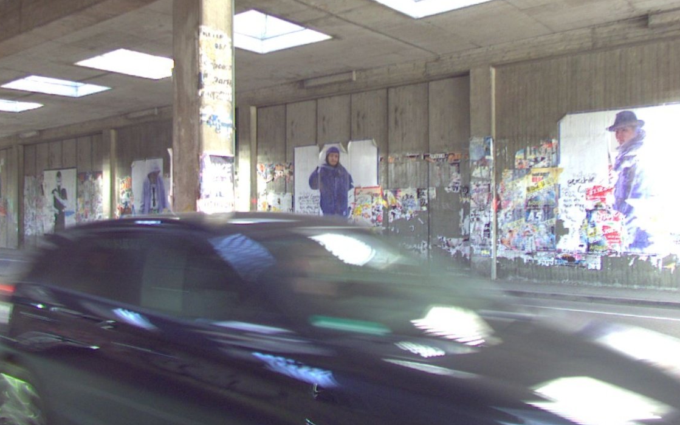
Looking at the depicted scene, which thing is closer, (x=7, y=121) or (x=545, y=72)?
(x=545, y=72)

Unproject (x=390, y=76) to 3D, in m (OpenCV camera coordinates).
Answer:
(1.18, -3.15, 14.54)

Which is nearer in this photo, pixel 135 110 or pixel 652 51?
pixel 652 51

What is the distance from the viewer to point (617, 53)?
474 inches

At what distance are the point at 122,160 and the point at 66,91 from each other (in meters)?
4.39

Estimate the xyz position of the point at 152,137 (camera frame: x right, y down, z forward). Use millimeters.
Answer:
(-6392, -2488, 20121)

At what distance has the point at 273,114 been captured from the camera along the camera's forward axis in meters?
17.0

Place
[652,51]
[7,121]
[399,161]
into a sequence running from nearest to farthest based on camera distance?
[652,51], [399,161], [7,121]

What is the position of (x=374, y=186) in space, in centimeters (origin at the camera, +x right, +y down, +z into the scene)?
(82, -62, 1517)

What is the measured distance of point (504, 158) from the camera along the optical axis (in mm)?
13226

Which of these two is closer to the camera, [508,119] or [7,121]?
[508,119]

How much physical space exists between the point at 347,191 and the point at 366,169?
743 mm

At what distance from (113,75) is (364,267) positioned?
12.8 m

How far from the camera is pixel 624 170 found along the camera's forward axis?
1192 cm

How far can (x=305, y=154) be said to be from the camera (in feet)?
53.8

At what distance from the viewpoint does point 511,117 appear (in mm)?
13124

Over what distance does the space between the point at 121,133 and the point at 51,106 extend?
311cm

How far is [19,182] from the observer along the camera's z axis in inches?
1004

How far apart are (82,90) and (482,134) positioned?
11.5m

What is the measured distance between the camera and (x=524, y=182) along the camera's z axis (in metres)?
13.0

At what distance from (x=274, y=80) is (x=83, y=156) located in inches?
431

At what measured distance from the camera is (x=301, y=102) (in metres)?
16.5

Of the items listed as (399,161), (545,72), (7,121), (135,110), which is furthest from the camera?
(7,121)
